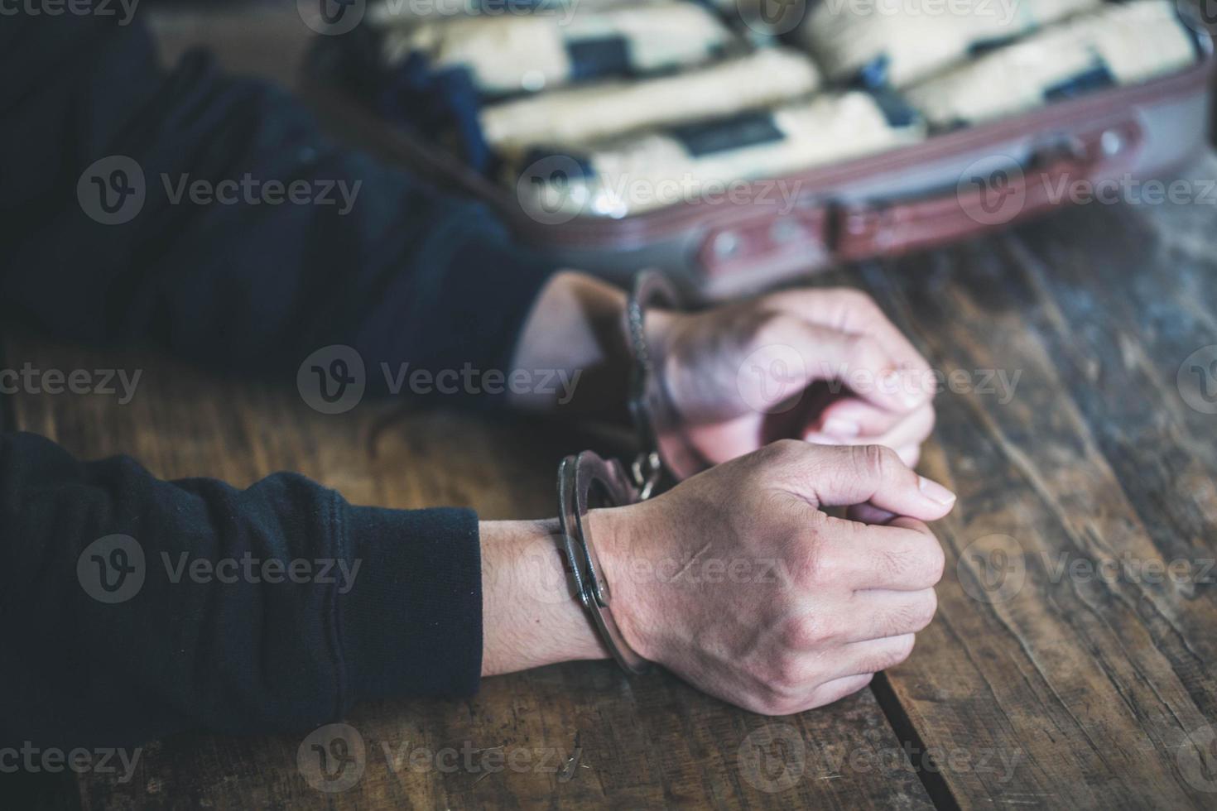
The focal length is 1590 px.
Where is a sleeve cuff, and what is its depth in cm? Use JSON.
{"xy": [411, 602], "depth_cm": 57.7}
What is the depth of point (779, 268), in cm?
82.2
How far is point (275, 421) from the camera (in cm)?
72.4
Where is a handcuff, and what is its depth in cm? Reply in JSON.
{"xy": [616, 476], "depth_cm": 63.1}
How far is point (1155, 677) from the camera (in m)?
0.597
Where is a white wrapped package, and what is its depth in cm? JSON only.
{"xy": [714, 157], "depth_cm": 80.9}
